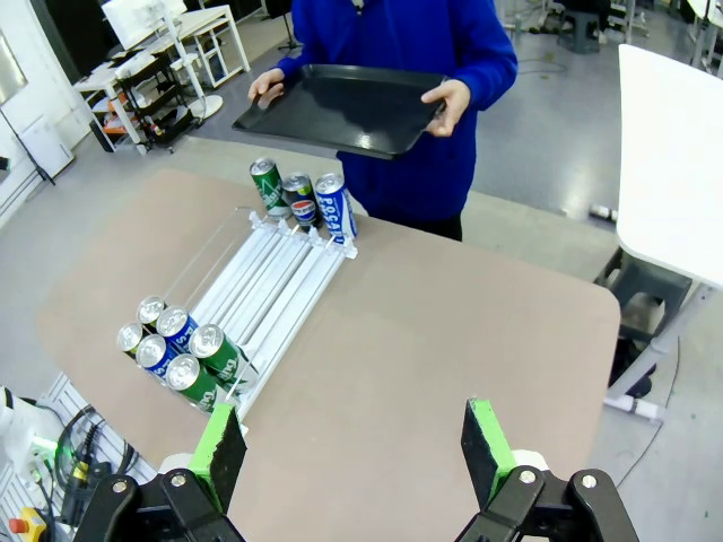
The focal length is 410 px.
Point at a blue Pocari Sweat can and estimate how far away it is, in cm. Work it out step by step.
Pixel: (332, 194)
Endpoints: (322, 212), (349, 203)
Size in pixels = sqrt((349 - 322)^2 + (212 - 203)^2) = 28 px
True size ≈ 4.9 cm
Depth = focal length * true size / size in pixels = 410 * 4.9 / 28 = 71.8 cm
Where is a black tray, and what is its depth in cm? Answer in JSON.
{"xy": [367, 112], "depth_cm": 70.9}
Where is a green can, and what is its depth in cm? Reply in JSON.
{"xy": [264, 172], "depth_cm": 73.1}
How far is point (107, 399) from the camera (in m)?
0.65
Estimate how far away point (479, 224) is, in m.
1.92
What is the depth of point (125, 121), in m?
2.52
